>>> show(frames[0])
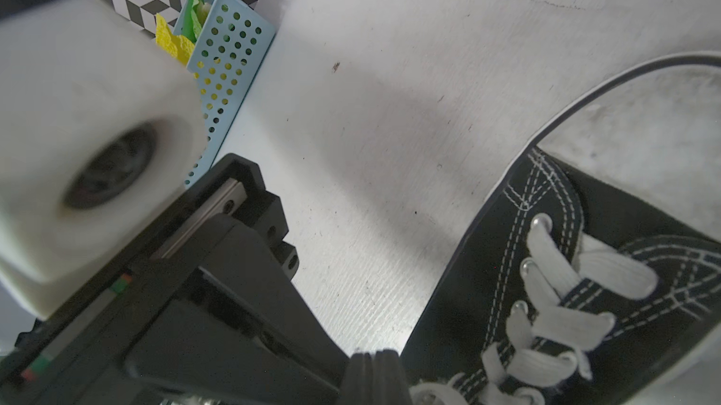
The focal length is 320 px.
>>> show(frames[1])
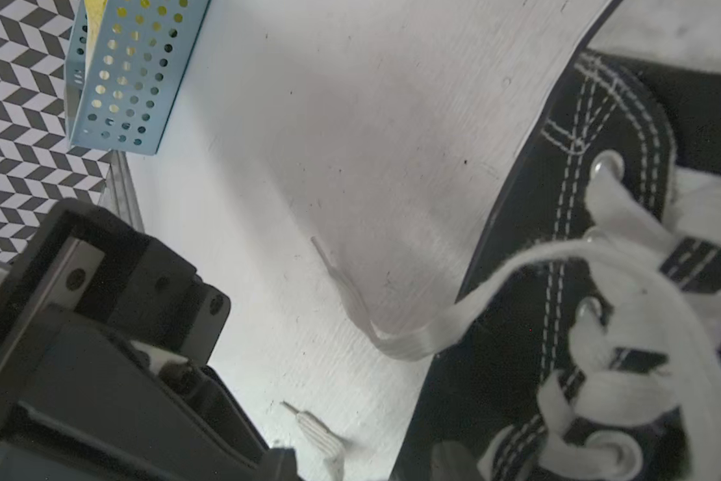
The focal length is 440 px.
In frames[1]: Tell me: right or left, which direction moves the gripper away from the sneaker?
left
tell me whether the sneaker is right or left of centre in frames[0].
right
